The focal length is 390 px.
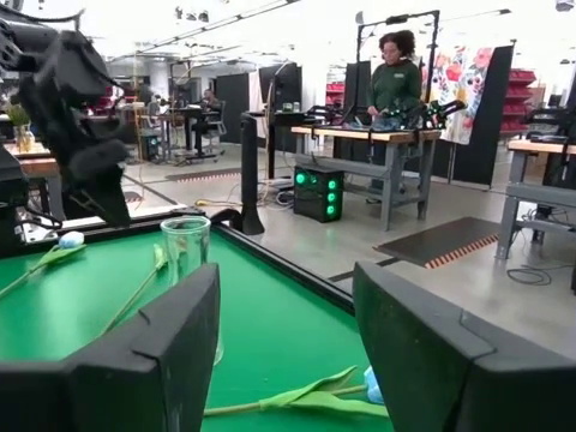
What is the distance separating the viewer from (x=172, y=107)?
539.0cm

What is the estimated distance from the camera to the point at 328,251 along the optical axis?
3002mm

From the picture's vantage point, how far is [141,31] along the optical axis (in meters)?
5.117

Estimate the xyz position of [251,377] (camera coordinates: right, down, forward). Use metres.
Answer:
(-0.035, 0.151, 0.362)

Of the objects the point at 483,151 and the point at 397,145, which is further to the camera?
the point at 483,151

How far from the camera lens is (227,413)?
1.044 feet

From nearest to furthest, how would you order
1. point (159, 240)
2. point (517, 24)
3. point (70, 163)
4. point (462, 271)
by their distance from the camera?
point (70, 163) < point (159, 240) < point (462, 271) < point (517, 24)

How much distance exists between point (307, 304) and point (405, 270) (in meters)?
2.328

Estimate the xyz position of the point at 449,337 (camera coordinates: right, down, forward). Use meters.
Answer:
(0.026, 0.020, 0.067)

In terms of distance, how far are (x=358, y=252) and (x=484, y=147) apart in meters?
2.968

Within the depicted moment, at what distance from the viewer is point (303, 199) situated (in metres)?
3.871

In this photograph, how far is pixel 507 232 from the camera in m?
2.908

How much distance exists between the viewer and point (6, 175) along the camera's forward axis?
0.585 m

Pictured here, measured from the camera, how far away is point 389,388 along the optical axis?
0.088 metres

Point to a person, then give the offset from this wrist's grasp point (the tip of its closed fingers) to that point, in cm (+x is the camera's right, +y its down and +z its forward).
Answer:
[397,73], offset (92.0, -122.4, 329.1)

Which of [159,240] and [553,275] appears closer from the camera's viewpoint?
[159,240]

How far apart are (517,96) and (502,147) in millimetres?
629

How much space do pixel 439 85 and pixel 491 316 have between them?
371.9 centimetres
